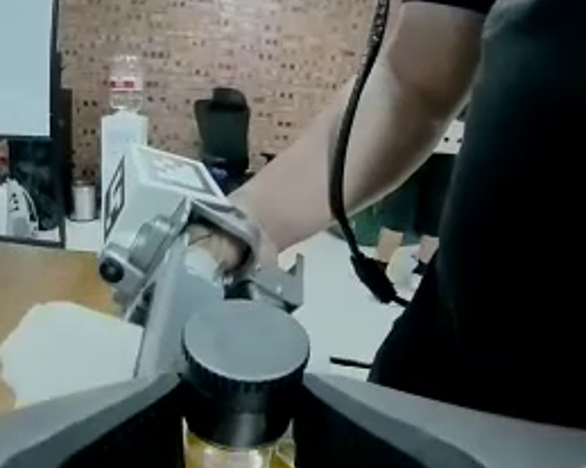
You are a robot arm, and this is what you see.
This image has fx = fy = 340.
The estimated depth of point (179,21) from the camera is 2.35 metres.
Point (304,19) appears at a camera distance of 2.59 metres.
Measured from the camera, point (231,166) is 2.54 metres away.
